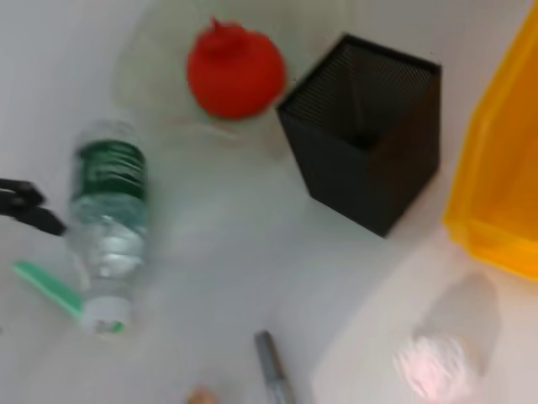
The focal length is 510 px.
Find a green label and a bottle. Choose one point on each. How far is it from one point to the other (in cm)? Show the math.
Green label: pixel (111, 166), depth ≈ 40.5 cm
Bottle: pixel (107, 227), depth ≈ 38.3 cm
Difference in the image plane ≈ 4.8 cm
Depth difference = 40.5 - 38.3 = 2.2 cm
Total distance = √(difference in the image plane² + depth difference²) = √(4.8² + 2.2²) = 5.3 cm
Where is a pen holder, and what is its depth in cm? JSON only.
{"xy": [359, 121], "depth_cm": 39.3}
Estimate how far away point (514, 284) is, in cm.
32.4
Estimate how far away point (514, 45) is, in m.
0.287
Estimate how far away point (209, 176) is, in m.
0.444
